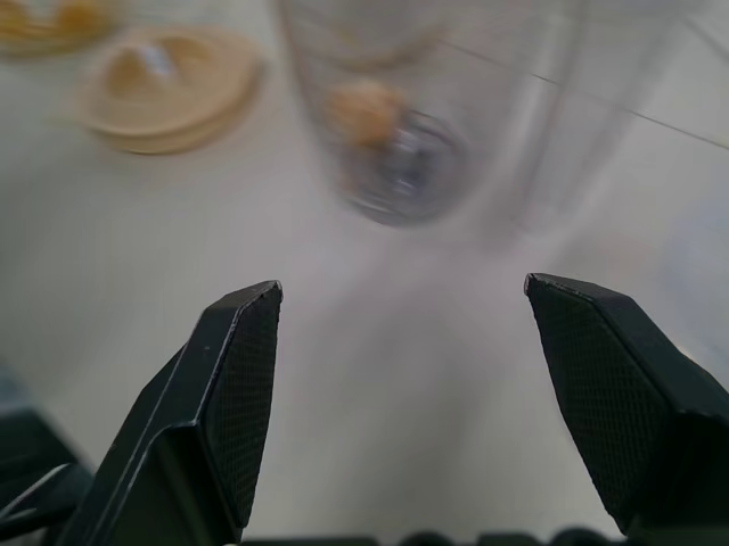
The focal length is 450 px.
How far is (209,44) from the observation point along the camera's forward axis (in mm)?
352

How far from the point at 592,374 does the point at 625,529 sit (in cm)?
2.3

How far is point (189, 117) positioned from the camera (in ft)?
1.007

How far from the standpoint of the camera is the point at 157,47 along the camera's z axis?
1.145 feet

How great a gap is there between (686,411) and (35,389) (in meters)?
0.279

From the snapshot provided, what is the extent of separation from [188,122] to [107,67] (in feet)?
0.315

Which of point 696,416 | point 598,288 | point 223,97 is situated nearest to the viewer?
point 696,416

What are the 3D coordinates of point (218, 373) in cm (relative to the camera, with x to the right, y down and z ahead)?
(-2.0, 1.4, 6.3)

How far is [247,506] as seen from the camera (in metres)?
0.071

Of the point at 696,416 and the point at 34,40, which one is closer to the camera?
the point at 696,416

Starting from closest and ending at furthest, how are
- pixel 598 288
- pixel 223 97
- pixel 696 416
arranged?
pixel 696 416, pixel 598 288, pixel 223 97

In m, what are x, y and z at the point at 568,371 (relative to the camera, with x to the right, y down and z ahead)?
(0.039, 0.018, 0.082)

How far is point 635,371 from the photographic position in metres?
0.063

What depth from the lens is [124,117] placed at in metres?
0.312

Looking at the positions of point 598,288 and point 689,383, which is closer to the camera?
point 689,383

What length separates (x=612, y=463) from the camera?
0.225ft

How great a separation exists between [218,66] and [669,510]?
373mm

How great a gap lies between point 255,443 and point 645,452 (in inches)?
2.34

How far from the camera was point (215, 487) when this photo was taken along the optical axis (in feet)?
0.198

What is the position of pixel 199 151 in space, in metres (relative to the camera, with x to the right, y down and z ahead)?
(-0.113, -0.087, 0.317)

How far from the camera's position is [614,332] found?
6.8 cm

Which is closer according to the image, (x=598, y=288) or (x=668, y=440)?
(x=668, y=440)
